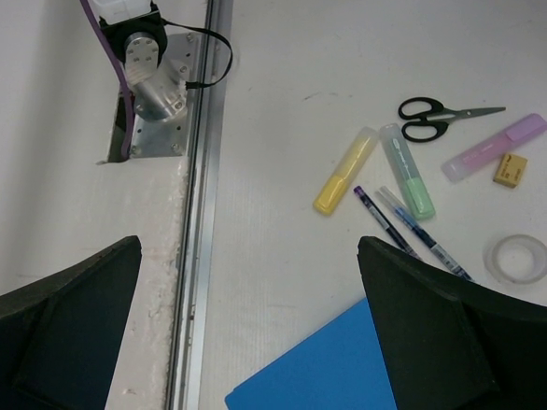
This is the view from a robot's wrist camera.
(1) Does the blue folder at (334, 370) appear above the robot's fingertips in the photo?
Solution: No.
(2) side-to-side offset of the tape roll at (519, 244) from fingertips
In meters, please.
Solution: I'd say 0.276 meters to the right.
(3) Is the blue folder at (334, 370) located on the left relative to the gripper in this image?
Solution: no
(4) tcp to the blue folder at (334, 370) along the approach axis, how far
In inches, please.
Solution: 1.1 inches from the fingertips.
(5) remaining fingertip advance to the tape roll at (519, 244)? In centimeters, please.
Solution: Looks like 12.1 centimeters.
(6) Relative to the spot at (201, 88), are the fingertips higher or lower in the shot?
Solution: The fingertips are lower in the shot.
